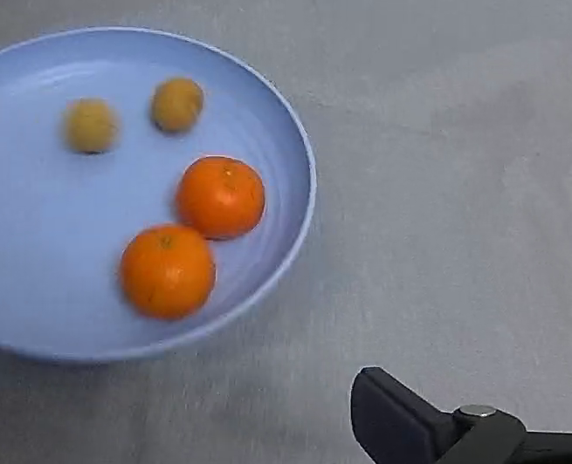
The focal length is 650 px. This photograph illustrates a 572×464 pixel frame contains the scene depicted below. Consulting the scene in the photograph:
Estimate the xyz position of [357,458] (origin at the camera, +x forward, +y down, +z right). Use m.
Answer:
(0.237, 0.085, 0.029)

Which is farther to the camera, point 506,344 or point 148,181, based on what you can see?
point 148,181

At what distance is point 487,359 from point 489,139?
135 mm

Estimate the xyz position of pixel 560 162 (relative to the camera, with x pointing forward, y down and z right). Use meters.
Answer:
(0.345, -0.038, 0.156)

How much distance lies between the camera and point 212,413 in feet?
0.788

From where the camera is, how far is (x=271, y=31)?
385 mm

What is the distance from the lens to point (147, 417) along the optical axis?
0.770 feet

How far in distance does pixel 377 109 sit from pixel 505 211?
0.090 metres

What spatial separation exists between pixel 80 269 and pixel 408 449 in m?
0.191

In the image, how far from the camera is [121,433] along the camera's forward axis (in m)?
0.229

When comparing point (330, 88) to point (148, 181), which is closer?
point (148, 181)

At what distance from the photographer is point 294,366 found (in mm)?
257

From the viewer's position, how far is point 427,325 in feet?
0.903

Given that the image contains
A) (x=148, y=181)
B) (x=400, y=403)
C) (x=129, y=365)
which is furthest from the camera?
(x=148, y=181)

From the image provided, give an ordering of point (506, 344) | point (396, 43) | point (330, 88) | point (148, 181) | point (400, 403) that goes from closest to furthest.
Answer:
point (400, 403) < point (506, 344) < point (148, 181) < point (330, 88) < point (396, 43)

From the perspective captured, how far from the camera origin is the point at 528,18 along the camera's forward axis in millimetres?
427

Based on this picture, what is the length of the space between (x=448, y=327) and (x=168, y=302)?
0.120m

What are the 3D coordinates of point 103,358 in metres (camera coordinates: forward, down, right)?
(0.226, 0.046, -0.065)

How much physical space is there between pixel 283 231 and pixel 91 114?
0.348 ft

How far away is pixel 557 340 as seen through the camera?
0.907ft

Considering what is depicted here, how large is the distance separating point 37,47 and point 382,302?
0.712 ft

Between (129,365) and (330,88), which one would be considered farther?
(330,88)

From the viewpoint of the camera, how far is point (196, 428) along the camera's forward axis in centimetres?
23.5
